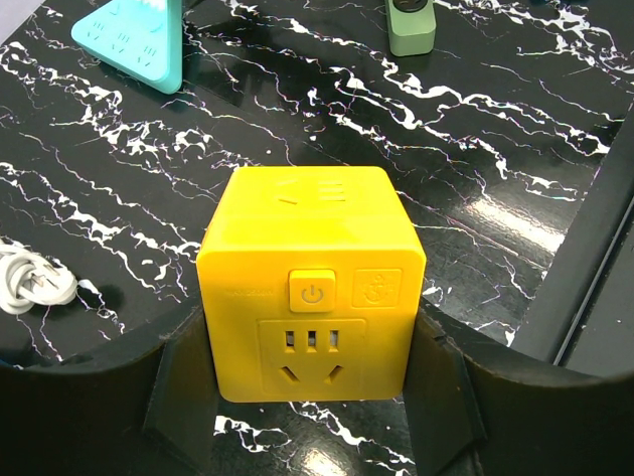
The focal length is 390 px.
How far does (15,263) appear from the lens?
1.189 feet

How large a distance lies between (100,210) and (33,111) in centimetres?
17.7

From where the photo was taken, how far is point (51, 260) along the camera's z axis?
40.5cm

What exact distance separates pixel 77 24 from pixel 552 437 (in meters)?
0.58

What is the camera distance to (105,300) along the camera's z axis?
38.2cm

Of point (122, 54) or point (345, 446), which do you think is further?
point (122, 54)

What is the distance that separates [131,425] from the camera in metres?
0.06

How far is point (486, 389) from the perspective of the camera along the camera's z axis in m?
0.07

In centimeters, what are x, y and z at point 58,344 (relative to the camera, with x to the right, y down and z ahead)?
(-24.8, 10.3, 37.4)

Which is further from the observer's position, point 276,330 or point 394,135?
point 394,135

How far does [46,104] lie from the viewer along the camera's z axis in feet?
1.56

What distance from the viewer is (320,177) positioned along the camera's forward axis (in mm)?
135

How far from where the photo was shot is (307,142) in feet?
1.35

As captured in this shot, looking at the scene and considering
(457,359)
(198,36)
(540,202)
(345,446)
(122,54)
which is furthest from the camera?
(198,36)

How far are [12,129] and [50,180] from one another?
9.9 centimetres

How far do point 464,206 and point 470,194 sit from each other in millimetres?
14

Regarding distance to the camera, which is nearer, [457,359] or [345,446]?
[457,359]

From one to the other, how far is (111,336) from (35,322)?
8.4 centimetres

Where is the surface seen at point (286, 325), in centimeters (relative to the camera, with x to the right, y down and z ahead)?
(-0.8, 2.4, 10.8)

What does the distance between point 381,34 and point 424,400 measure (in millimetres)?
441

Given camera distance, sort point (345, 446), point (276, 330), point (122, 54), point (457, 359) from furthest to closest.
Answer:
1. point (122, 54)
2. point (345, 446)
3. point (276, 330)
4. point (457, 359)

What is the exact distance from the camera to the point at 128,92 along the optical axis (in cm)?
46.5

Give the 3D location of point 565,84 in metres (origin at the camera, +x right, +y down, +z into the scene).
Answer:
(0.254, -0.158, 0.398)
